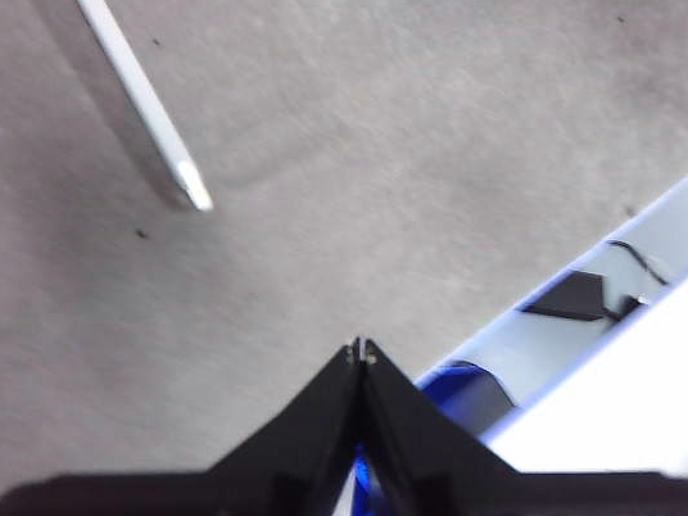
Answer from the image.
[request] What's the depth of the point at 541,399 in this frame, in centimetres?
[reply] about 35 centimetres
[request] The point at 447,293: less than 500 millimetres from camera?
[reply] yes
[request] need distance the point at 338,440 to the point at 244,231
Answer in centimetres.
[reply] about 25 centimetres
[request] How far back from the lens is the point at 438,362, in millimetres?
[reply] about 341 millimetres
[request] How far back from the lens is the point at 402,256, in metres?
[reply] about 0.35 metres
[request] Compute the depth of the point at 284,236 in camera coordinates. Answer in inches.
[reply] about 13 inches
